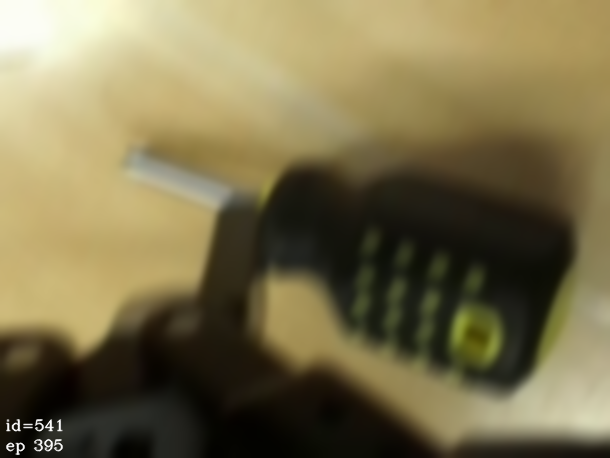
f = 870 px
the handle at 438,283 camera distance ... 15 cm.
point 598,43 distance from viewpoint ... 16 cm.
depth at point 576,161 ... 17 cm.
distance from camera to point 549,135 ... 17 cm.
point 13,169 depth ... 22 cm.
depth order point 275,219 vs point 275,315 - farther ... Point 275,315.
